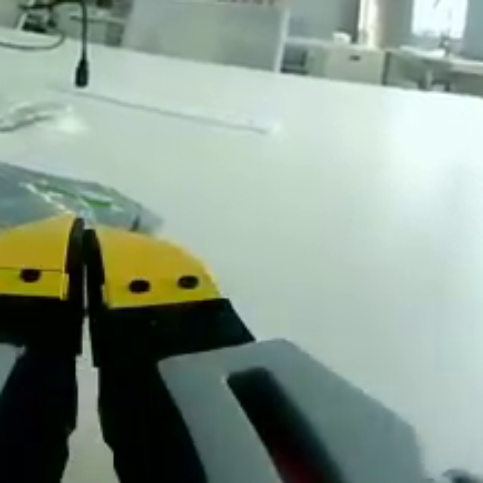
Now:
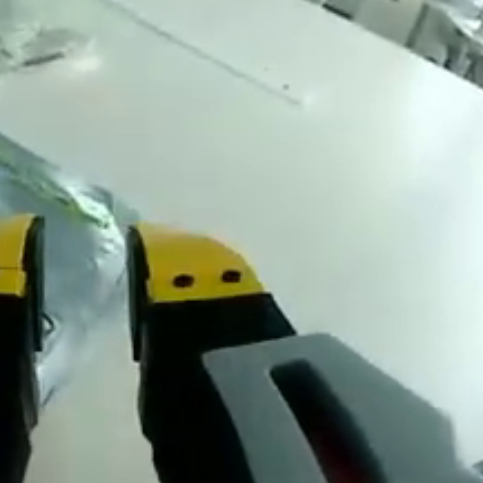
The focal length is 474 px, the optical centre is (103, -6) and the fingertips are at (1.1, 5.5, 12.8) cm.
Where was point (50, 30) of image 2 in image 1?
[31, 105]
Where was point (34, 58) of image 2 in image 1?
[23, 121]
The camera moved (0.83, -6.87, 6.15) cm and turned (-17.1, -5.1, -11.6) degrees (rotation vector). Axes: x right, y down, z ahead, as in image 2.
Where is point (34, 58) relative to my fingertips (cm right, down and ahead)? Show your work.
In image 1: (23, 121)
Lens distortion: small
Without the rotation = (23, 121) rotated by (17.1, 5.1, 11.6) degrees = (59, -37)
Disparity in y = -37 − 58 = -95 px
Pixels from centre = -37 − (-6) = -31 px
Depth = (focal length × move down − pixels from centre × move ahead) / disparity = (474 × (-6.87) − (-31) × 6.15) / (-95) = (-3256.38 − (-190.65)) / (-95) = -3065.73 / (-95) = 32.3 cm
Right of the camera ≈ -4.8 cm
Down from the camera ≈ 4.5 cm
Offset = (right, down, depth) − fingertips = (-4.8, 4.5, 32.3) − (1.1, 5.5, 12.8) = (-5.9, -1.0, 19.5) cm
Is that point where the fingertips would close? no
